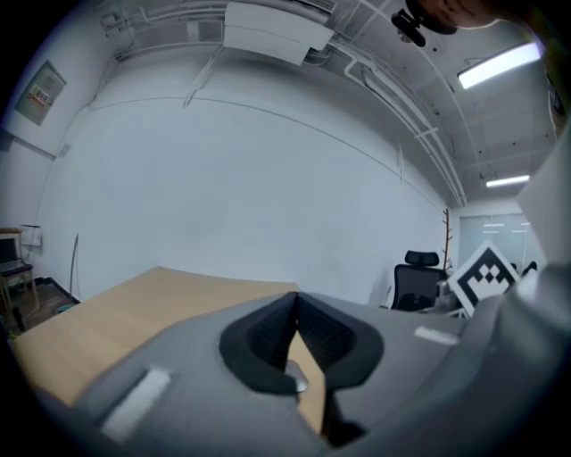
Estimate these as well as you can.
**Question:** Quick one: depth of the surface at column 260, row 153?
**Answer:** It's about 1.081 m away.

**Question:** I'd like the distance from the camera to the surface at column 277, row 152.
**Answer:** Around 1.131 m.

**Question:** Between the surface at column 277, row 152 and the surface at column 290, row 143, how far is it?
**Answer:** Looks like 0.184 m.

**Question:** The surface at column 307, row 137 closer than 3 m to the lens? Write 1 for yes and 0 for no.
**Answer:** 1

